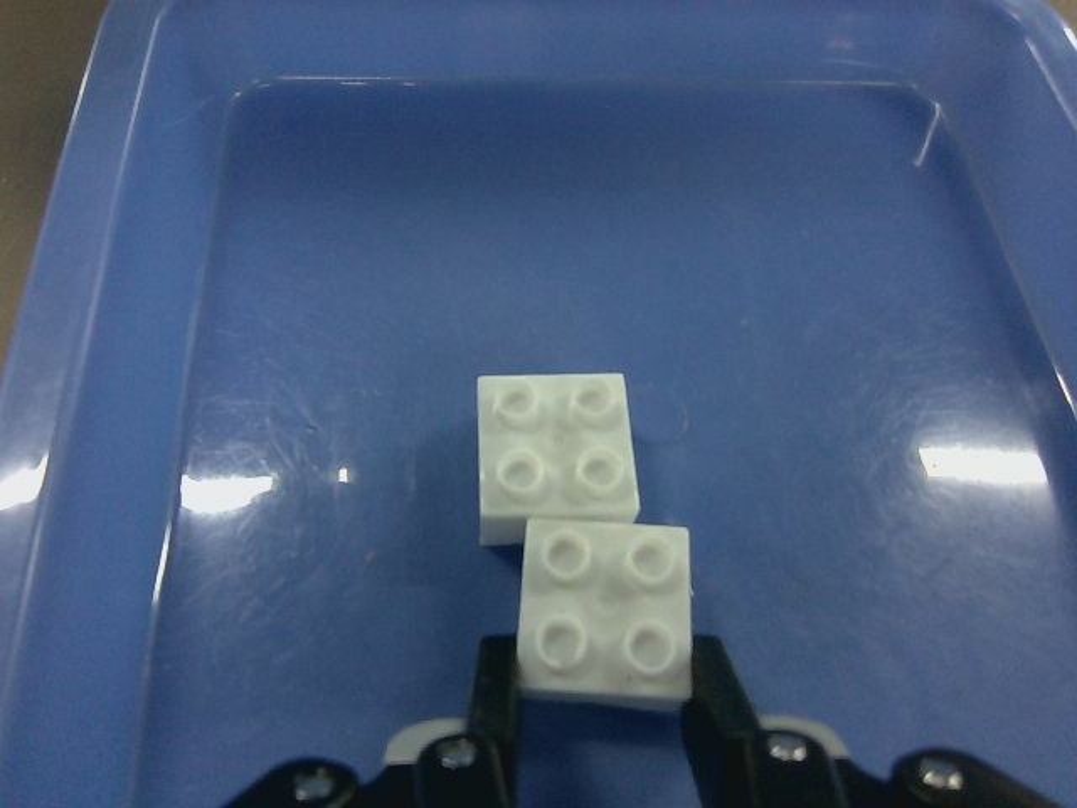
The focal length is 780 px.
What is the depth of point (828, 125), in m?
0.24
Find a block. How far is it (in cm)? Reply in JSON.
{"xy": [603, 635], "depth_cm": 14.3}
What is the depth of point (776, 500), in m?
0.18
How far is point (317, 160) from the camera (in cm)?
21.9
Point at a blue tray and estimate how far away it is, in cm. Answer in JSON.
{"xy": [795, 214], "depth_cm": 22.1}
